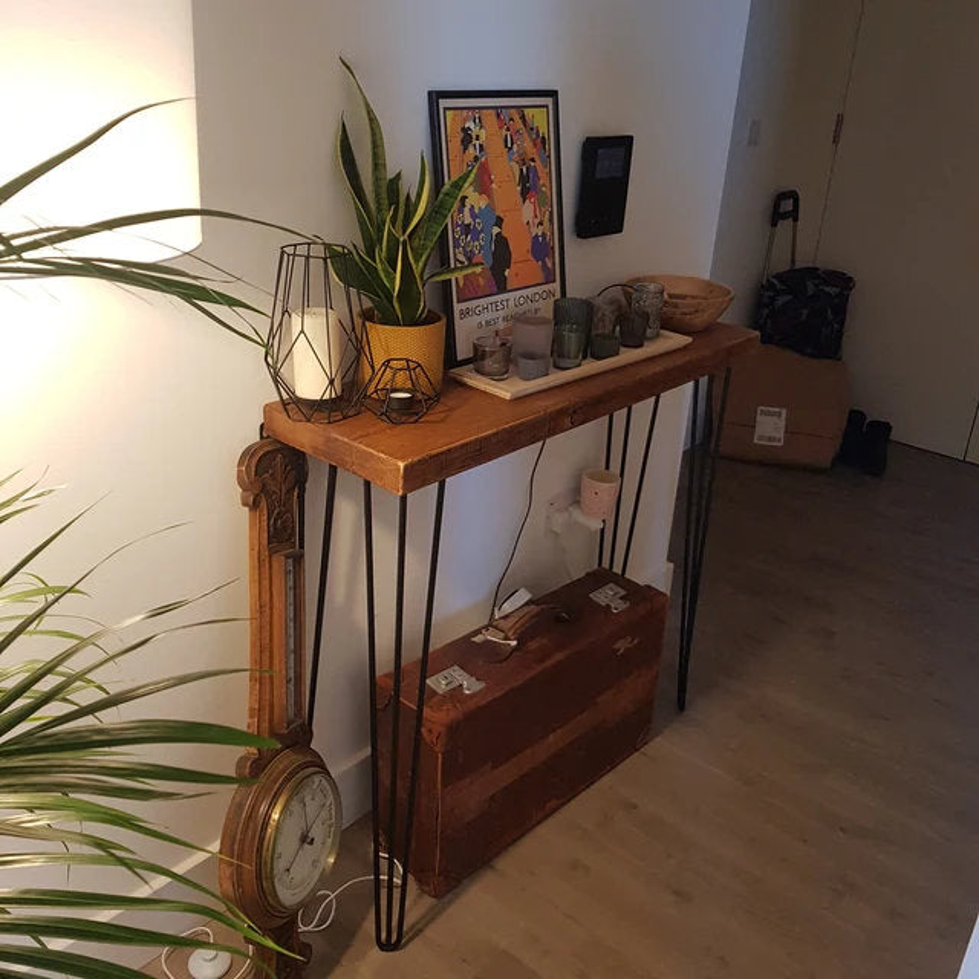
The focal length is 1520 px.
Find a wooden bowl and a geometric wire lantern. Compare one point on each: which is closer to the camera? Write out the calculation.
Wooden bowl: at (690, 302), depth ≈ 317.1 cm
Geometric wire lantern: at (314, 335), depth ≈ 254.6 cm
Compare the depths: 254.6 < 317.1
Closer to the camera: geometric wire lantern
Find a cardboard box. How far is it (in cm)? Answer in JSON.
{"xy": [785, 409], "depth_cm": 489.5}
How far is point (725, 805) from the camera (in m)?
3.24
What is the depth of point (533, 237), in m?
2.97
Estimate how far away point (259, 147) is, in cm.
250.0
